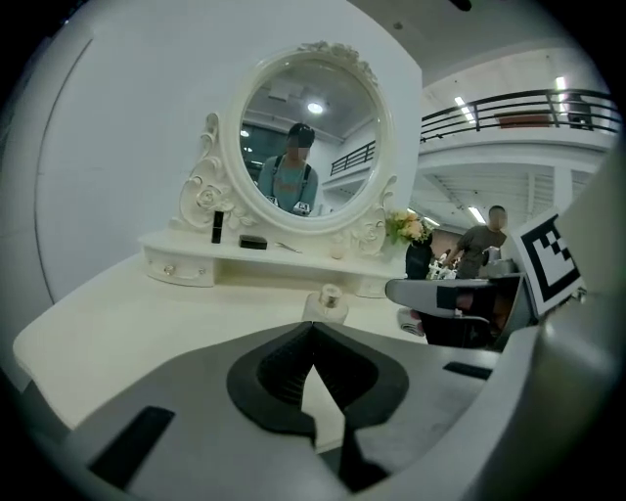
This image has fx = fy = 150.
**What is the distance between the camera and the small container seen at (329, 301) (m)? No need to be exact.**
0.21 metres

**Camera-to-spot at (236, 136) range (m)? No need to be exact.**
0.30 metres

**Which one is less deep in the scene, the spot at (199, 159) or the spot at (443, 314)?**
the spot at (443, 314)

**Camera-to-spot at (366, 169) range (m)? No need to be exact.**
0.47 metres

